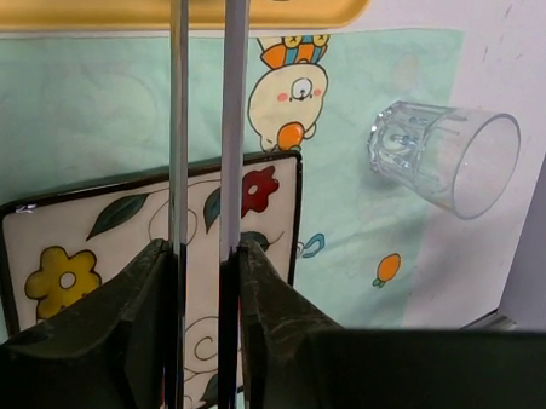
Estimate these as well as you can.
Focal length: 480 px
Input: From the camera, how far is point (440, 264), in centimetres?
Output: Around 57.5cm.
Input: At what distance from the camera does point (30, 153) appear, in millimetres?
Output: Around 245mm.
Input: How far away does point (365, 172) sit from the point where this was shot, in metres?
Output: Around 0.427m.
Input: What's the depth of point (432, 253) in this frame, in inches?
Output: Around 21.8in.
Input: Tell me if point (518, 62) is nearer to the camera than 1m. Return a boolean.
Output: True
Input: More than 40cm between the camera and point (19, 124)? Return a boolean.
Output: False
